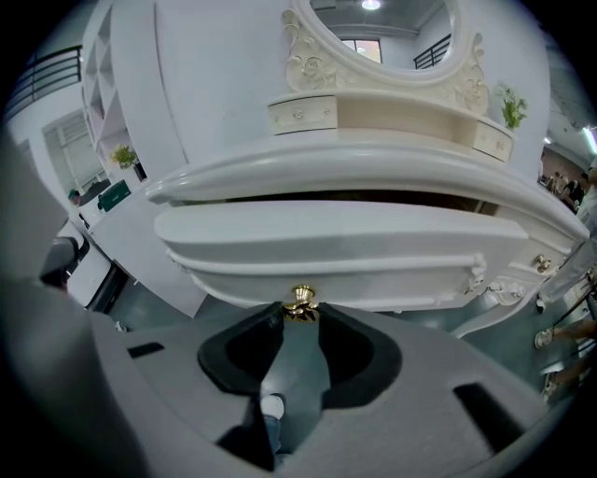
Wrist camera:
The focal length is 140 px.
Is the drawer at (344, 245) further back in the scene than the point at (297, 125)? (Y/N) N.
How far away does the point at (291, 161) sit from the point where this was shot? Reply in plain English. In this image, the depth of the point at (291, 161) is roughly 8.0 centimetres.
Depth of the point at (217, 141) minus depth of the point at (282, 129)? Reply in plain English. The additional distance from the camera to the point at (217, 141), beyond the point at (282, 129), is 20.6 centimetres.
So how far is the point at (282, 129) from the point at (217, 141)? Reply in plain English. A string stretched from the point at (282, 129) to the point at (217, 141) would measure 41.7 centimetres.
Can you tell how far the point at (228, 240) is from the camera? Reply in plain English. From the viewpoint of this photo, the point at (228, 240) is 9.5 centimetres away.
